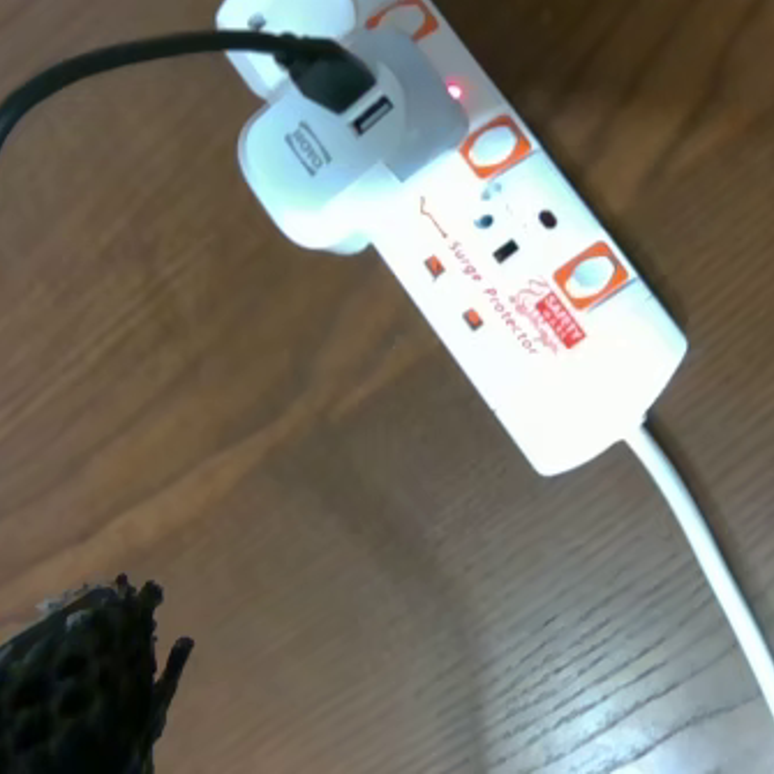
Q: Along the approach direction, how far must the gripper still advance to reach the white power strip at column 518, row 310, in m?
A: 0.160 metres.
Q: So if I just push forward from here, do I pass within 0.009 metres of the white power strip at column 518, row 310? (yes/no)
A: No.
